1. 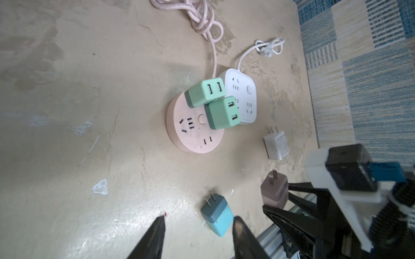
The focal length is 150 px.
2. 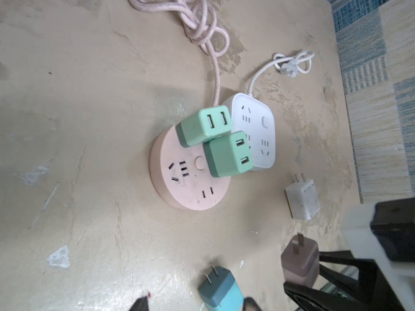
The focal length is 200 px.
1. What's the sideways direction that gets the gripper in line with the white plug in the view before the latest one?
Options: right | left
right
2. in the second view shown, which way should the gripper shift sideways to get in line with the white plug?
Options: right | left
right
